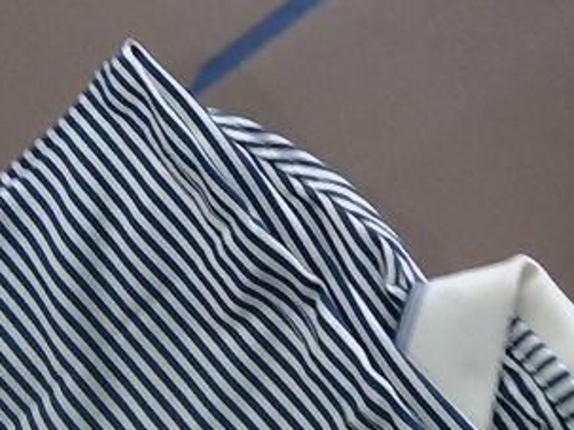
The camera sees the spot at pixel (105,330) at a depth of 33.0 cm.
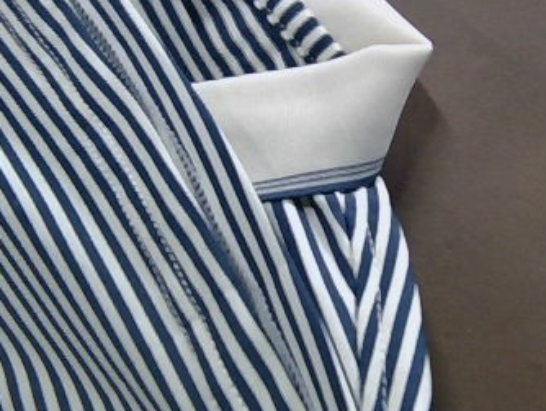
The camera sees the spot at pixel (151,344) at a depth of 19.0 cm.
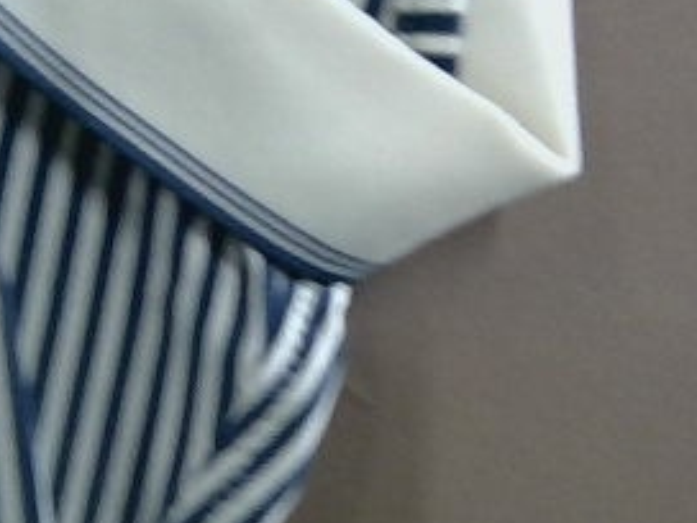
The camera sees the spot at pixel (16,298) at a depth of 16.7 cm.
